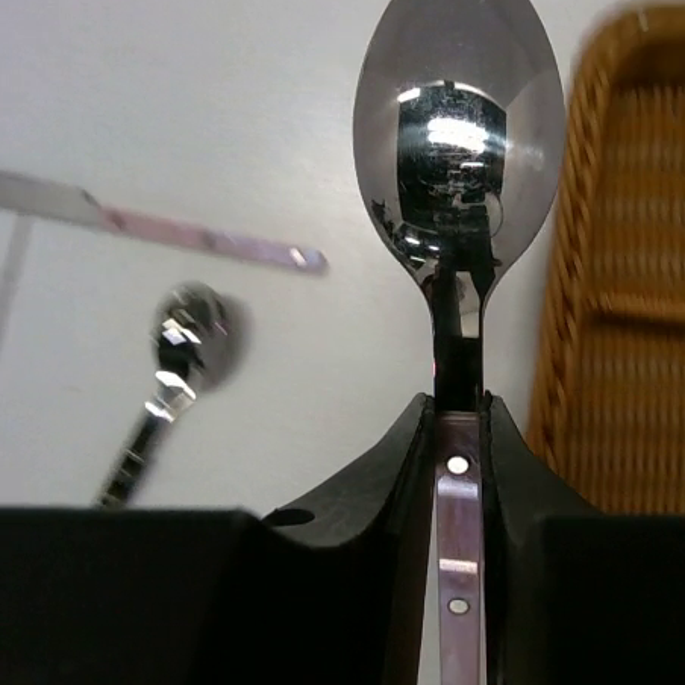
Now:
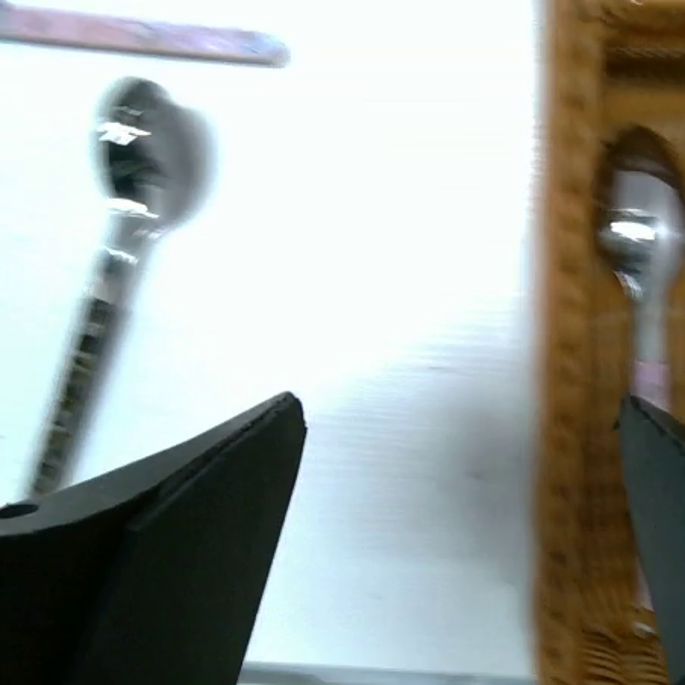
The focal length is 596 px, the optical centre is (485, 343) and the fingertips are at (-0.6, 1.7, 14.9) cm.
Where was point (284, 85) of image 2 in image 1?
[317, 292]
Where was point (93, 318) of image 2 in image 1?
[125, 467]
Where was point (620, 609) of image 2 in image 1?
out of view
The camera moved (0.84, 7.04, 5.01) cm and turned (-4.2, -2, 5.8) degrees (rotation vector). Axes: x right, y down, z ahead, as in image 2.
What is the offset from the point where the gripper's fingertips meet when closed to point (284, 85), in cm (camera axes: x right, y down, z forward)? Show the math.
Match in image 1: (317, 292)
Lens distortion: small
With the camera's turn undone = (317, 292) rotated by (4.2, 2, -5.8) degrees = (332, 265)
Shift in y = 265 - 85 = 180 px
Pixels from centre = 265 - 343 = -78 px
Depth = (focal length * move down - pixels from centre * move ahead) / shift = (596 * 7.04 - (-78) * 5.01) / 180 = (4195.84 - (-390.78)) / 180 = 4586.62 / 180 = 25.5 cm
Right of the camera ~ -8.7 cm
Down from the camera ~ -11.2 cm
Offset = (right, down, depth) - fingertips = (-8.7, -11.2, 25.5) - (-0.6, 1.7, 14.9) = (-8.1, -12.9, 10.6) cm
Between the fingers? no
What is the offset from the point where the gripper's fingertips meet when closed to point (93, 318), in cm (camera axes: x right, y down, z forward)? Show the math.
Match in image 1: (125, 467)
Lens distortion: small
With the camera's turn undone = (125, 467) rotated by (4.2, 2, -5.8) degrees = (169, 453)
Shift in y = 453 - 318 = 135 px
Pixels from centre = 453 - 343 = 110 px
Depth = (focal length * move down - pixels from centre * move ahead) / shift = (596 * 7.04 - 110 * 5.01) / 135 = (4195.84 - 551.1) / 135 = 3644.74 / 135 = 27.0 cm
Right of the camera ~ -18.0 cm
Down from the camera ~ -1.1 cm
Offset = (right, down, depth) - fingertips = (-18.0, -1.1, 27.0) - (-0.6, 1.7, 14.9) = (-17.4, -2.8, 12.1) cm
Between the fingers? no
